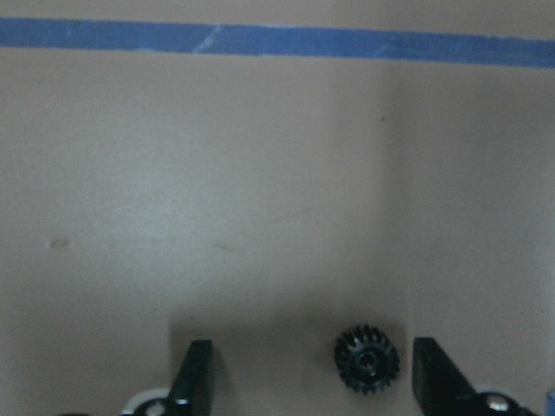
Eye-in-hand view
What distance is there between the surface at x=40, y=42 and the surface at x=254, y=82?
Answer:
3.0 in
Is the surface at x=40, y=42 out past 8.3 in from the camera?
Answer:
nope
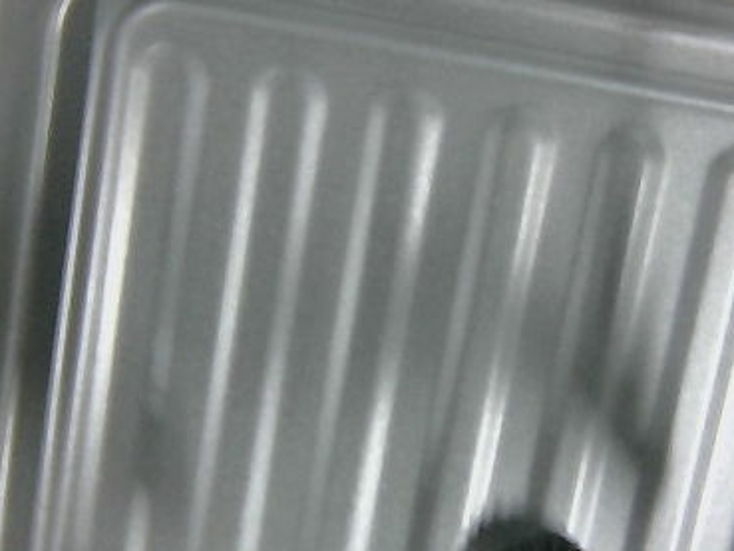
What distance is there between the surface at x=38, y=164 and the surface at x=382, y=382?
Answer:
2.8 in
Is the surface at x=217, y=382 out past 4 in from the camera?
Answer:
yep
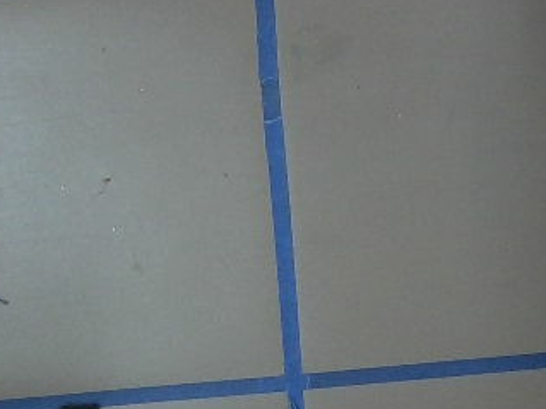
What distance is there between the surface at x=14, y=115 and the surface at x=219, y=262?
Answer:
5.5 in
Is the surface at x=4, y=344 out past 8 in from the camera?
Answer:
yep
